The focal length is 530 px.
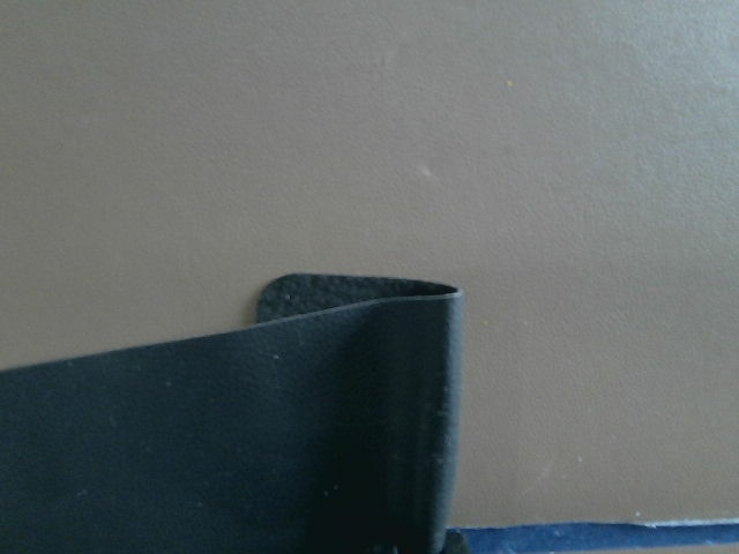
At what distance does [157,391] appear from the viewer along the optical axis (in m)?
0.14

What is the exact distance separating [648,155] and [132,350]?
0.15m

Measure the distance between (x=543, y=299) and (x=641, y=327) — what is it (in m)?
0.03

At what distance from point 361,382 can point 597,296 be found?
69 millimetres

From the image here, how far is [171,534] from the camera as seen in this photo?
0.489 feet

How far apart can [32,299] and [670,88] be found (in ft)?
0.58

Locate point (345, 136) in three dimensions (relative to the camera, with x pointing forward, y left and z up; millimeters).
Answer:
(138, 6, 36)

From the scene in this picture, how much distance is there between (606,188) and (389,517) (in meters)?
0.11

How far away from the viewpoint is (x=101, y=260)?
141 mm

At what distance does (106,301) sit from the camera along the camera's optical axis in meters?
0.14

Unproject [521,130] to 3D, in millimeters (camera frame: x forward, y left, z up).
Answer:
(139, -39, 38)

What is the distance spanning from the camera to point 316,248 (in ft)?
0.47

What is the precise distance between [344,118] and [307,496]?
103 mm

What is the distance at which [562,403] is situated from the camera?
15.3 centimetres

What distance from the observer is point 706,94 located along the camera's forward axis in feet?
0.46

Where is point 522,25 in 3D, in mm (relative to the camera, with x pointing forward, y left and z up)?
(134, -38, 63)

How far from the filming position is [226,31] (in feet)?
0.43

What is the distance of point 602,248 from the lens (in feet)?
0.48
